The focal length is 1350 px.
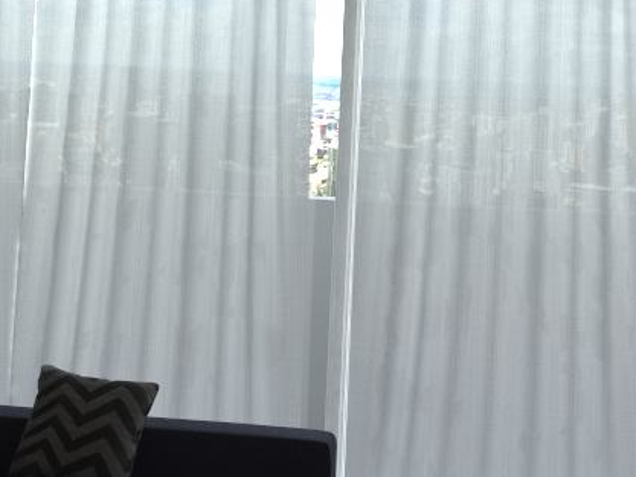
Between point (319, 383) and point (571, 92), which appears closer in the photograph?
point (571, 92)

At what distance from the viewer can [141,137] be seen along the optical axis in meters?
5.17

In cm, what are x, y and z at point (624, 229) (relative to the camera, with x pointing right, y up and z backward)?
(111, 4, -494)

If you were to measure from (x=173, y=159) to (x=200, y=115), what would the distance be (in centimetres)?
22

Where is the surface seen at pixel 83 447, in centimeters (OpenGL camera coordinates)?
(-74, -64, -441)

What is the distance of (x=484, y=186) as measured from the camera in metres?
5.00

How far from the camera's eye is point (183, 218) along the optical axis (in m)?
5.15

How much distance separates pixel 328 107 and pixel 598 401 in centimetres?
145

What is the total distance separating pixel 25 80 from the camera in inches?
205

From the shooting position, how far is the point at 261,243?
5137 mm

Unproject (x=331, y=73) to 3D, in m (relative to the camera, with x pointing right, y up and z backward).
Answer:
(0.05, 0.63, -5.17)

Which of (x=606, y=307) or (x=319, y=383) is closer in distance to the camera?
(x=606, y=307)

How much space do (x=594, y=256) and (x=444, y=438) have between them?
33.2 inches

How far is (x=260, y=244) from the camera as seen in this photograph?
5.13 meters

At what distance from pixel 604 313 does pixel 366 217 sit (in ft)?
2.99

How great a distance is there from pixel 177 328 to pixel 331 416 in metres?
0.66

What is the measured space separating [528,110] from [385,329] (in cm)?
96

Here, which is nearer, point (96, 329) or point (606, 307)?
point (606, 307)

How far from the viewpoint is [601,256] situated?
4.91 m

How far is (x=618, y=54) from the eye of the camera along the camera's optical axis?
4907 millimetres

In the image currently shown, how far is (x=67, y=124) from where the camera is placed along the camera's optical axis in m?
5.14
